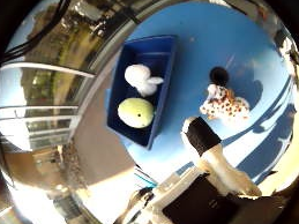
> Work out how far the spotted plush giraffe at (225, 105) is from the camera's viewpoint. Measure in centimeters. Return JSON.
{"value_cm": 18.2}
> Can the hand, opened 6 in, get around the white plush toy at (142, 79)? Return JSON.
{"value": true}
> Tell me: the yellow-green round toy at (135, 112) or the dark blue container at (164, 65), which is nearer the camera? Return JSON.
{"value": "yellow-green round toy"}
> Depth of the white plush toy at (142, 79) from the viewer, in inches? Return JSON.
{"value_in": 10.5}
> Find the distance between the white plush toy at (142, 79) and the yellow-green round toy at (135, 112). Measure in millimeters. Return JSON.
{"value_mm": 110}
